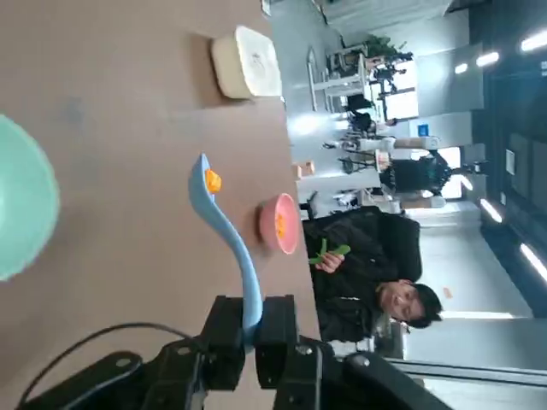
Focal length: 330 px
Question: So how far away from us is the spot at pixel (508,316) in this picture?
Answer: 5.84 meters

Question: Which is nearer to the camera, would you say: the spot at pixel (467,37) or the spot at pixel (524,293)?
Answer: The spot at pixel (524,293)

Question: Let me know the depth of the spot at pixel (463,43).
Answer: 7.15 meters

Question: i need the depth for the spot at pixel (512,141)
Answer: 6.74 meters

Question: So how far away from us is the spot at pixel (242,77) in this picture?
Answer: 0.57 meters

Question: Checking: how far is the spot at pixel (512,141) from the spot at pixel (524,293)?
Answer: 3.04 meters

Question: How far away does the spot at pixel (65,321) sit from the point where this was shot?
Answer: 0.30 meters

